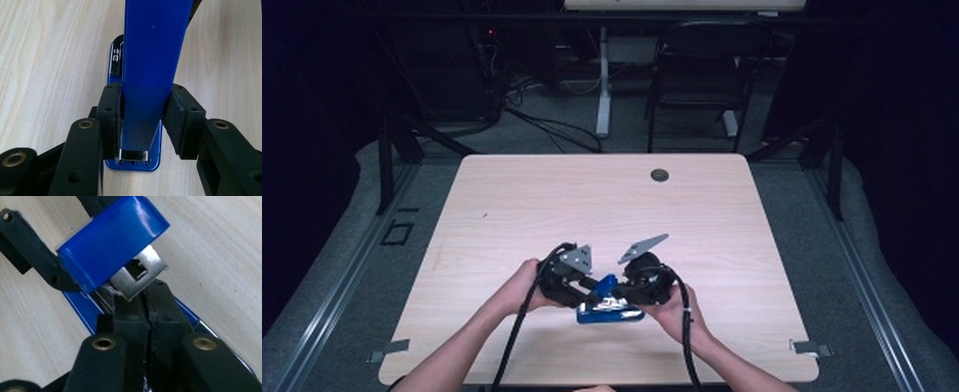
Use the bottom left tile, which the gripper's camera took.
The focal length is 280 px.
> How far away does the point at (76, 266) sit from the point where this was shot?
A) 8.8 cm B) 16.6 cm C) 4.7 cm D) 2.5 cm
A
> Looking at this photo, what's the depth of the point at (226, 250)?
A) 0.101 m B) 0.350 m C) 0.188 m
C
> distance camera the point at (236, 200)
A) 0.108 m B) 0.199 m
B
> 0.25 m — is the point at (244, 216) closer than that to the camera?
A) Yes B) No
A
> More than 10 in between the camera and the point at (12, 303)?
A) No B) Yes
A
